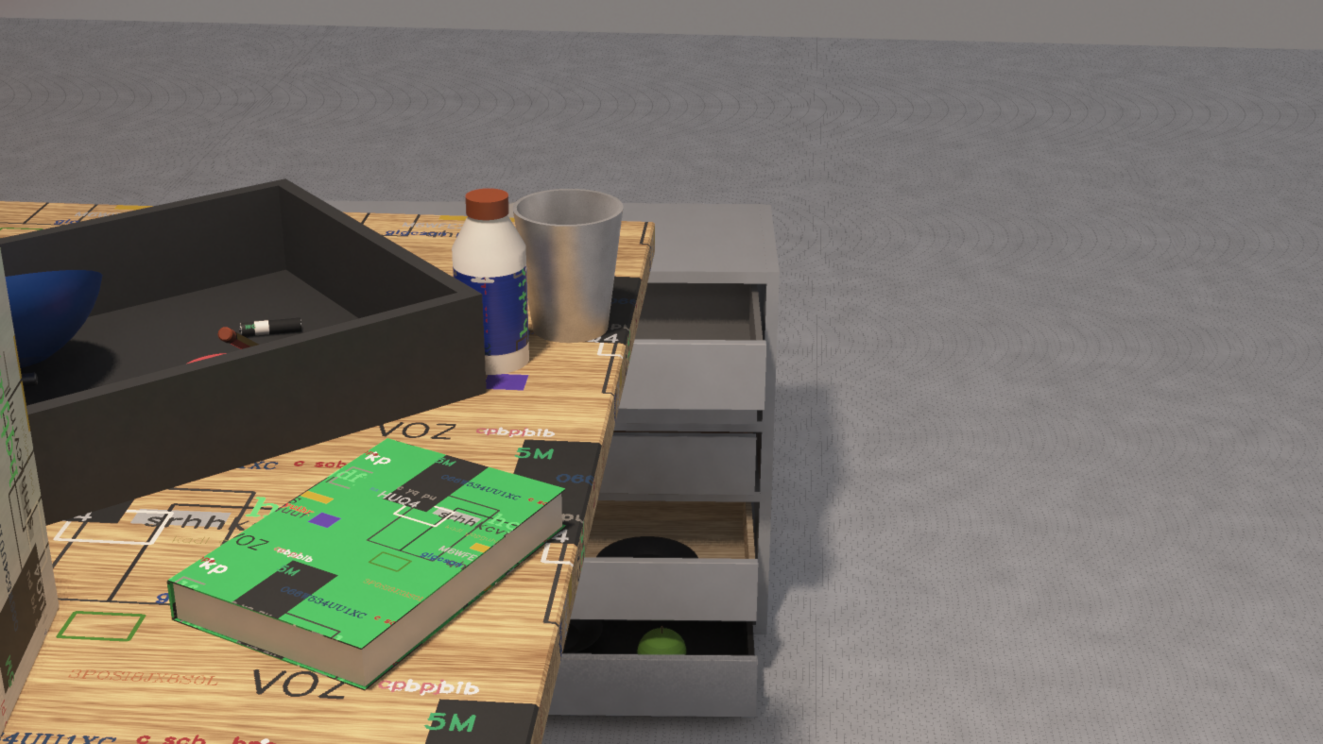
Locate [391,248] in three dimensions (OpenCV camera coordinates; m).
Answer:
(-0.195, -0.089, 1.284)

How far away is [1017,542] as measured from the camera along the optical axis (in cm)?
272.6

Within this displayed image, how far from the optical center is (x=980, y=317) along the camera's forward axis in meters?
3.52

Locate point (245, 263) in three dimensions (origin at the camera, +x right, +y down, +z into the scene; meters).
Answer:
(-0.332, -0.086, 1.416)

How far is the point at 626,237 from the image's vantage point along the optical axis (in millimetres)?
1519

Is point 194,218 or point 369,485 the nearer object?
point 369,485

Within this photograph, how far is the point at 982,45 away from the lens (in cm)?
542.7

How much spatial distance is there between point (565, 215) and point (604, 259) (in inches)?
2.68

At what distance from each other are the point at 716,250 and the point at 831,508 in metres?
0.65

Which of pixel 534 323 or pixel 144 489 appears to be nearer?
pixel 144 489

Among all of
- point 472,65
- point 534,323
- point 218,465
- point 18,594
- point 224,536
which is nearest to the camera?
point 18,594

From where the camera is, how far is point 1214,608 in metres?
2.56

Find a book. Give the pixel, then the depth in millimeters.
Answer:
(368, 561), 984 millimeters

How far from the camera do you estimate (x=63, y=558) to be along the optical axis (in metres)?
1.04

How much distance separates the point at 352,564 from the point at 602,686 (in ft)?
4.35

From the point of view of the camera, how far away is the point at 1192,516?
2.80 meters

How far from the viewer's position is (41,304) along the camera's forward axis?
1156mm

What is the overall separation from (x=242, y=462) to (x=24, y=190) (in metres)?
3.32

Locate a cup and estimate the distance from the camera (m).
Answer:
(569, 261), 1.281 m
